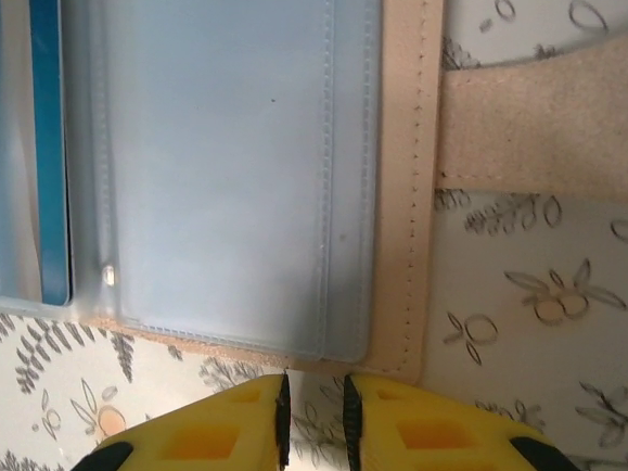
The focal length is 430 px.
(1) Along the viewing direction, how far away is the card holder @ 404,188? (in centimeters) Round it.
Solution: Roughly 8 cm.
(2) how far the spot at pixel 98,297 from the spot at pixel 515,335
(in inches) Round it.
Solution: Roughly 4 in.
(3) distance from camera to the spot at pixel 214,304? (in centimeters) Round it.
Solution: Roughly 10 cm.
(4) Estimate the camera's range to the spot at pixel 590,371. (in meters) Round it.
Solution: Roughly 0.08 m.
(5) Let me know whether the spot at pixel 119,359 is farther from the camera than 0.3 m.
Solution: Nope.
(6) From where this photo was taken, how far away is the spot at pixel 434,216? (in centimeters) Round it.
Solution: Roughly 8 cm.
